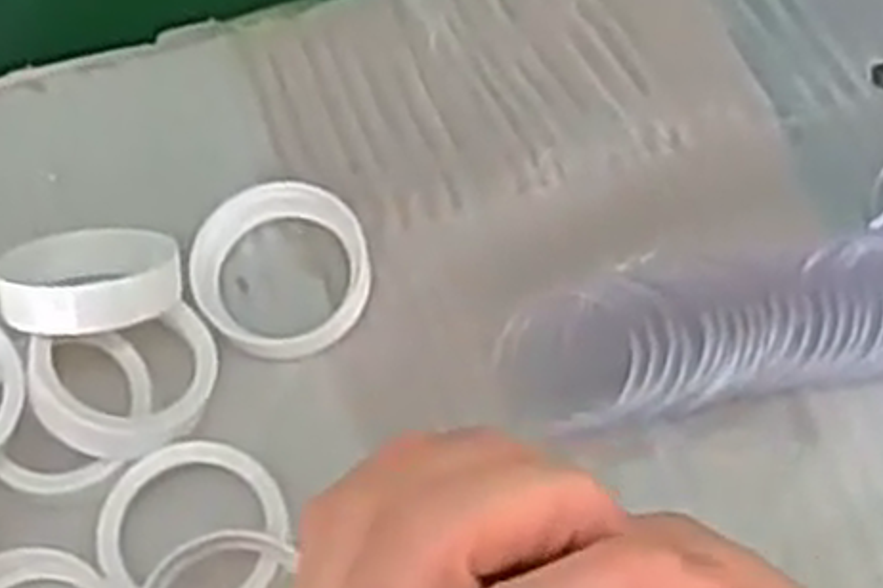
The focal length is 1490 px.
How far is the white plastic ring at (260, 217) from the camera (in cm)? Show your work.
Opposite edges: (188, 274), (373, 274)
True size ~ 5.7 cm
Size in pixels = 373 - 188 = 185 px
Distance = focal length * true size / size in pixels = 1490 * 5.7 / 185 = 45.9 cm
